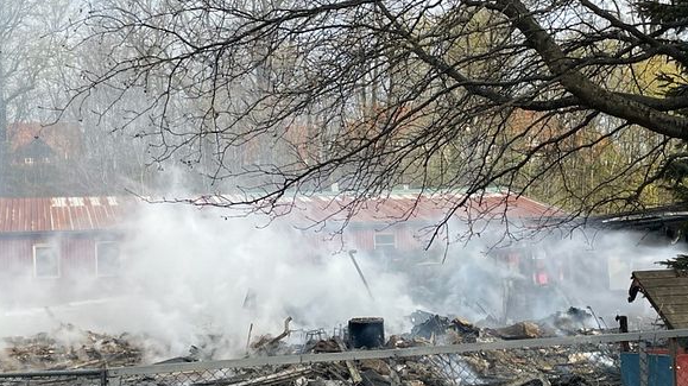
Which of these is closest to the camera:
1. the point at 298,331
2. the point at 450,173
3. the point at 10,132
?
the point at 450,173

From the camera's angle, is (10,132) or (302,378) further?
(10,132)

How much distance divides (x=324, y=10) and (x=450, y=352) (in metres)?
2.52

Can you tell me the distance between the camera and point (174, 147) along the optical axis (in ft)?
23.6

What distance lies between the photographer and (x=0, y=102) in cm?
3935

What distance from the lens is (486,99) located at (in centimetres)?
695

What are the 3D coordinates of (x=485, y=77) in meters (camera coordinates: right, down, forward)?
(1.01, -0.83, 6.95)

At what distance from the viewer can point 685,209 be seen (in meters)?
14.9

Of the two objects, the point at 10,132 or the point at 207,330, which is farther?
the point at 10,132

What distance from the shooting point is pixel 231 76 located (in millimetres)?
7397

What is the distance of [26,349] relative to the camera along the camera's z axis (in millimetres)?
20863

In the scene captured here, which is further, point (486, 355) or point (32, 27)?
point (32, 27)

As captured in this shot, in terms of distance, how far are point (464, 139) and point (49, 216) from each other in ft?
89.1

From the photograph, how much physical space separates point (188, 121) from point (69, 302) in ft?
78.6

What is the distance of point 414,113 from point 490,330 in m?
14.4

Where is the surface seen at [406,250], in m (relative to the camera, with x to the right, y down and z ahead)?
(1.95, 1.77, 29.99)

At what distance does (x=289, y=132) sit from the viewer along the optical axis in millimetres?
8885

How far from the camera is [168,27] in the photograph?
717cm

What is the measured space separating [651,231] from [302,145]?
15.4 meters

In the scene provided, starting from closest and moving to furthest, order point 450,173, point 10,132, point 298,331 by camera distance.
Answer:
point 450,173
point 298,331
point 10,132

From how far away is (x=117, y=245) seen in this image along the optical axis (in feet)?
103

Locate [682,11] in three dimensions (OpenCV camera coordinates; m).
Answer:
(3.11, -1.67, 8.93)

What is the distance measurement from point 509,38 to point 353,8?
1149 millimetres
